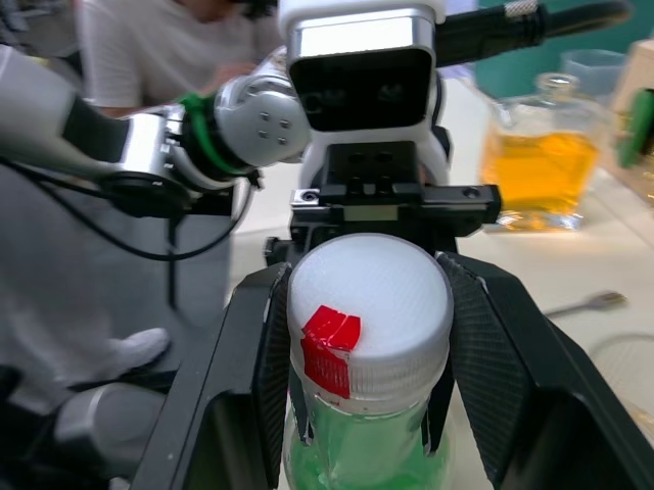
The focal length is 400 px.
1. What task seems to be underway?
Handling a capped bottle
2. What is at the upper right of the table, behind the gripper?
A glass bottle of orange-yellow liquid
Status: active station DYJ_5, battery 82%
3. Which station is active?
The active station is DYJ_5.
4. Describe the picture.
A black gripper holds a capped container of green liquid in front of a robot arm, with a bottle of orange liquid on the table and a person in the background.
5. Tell me the distance between the spot at pixel 241,119 and the person located at 153,52.
0.755 metres
